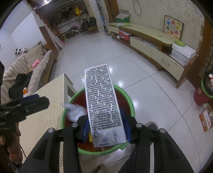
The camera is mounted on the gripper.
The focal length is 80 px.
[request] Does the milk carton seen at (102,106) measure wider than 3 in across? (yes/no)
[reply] no
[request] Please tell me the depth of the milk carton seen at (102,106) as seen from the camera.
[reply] about 9.4 cm
